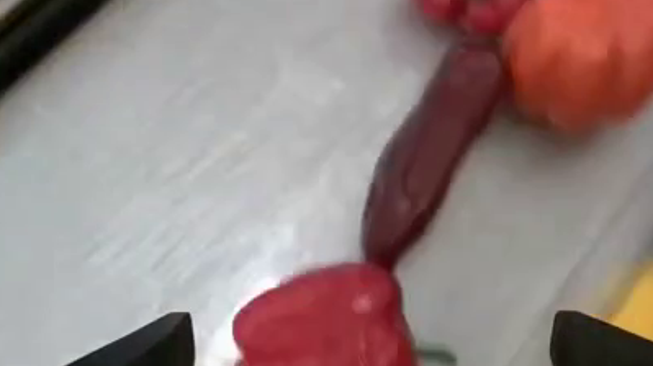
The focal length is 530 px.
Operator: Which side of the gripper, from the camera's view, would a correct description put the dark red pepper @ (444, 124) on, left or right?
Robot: Right.
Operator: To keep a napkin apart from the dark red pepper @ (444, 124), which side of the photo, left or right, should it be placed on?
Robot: Left.
